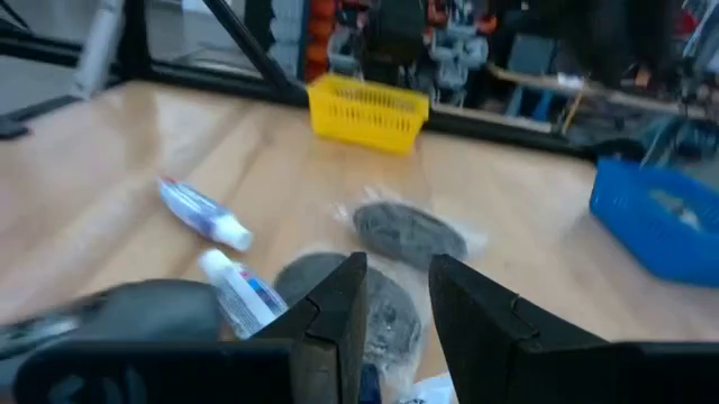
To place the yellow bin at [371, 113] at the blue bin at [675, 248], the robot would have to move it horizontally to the right in the image.
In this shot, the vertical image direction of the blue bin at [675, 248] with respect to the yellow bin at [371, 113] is down.
